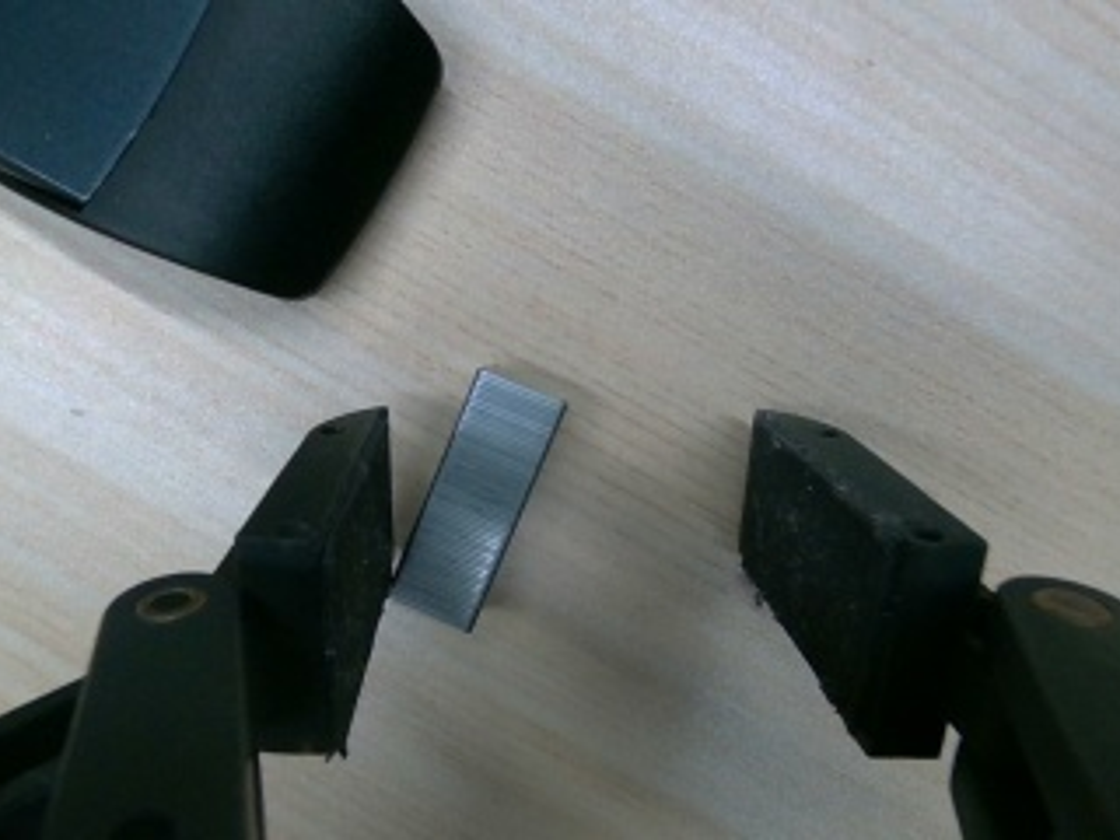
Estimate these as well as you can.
* **the pale grey pusher block near [505, 428] real-world length:** 31 mm
